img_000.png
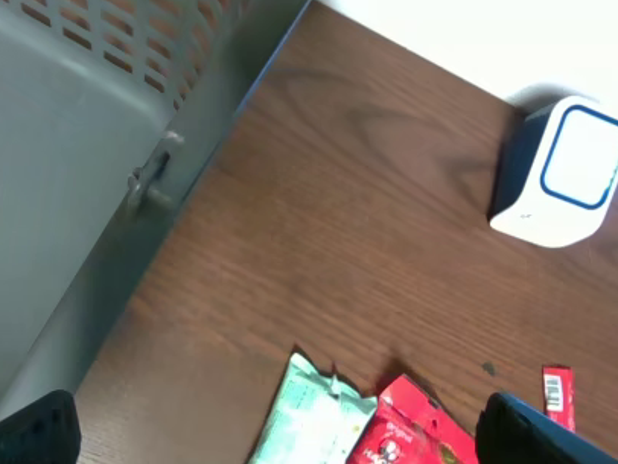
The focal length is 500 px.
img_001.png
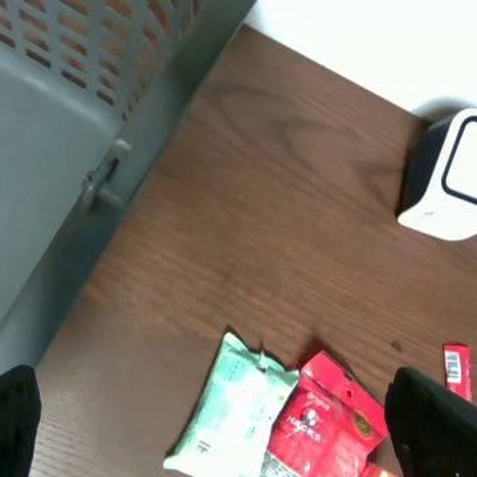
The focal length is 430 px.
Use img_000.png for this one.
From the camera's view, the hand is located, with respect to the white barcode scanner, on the left.
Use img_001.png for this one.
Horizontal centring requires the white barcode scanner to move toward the left.
